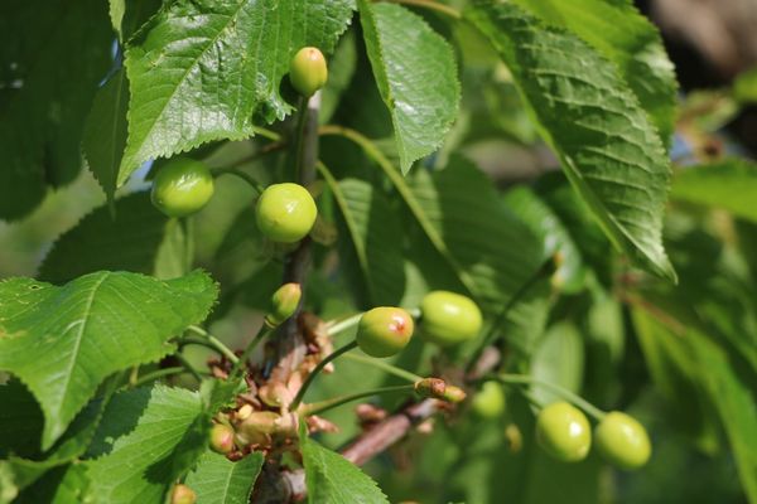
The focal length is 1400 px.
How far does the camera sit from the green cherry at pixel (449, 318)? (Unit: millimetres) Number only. 285
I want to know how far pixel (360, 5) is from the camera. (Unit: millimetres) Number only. 263
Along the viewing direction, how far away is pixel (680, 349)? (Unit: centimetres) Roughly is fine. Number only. 40
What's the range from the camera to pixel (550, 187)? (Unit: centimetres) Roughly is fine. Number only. 38
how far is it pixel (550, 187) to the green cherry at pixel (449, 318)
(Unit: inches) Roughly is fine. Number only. 4
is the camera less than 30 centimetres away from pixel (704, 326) no
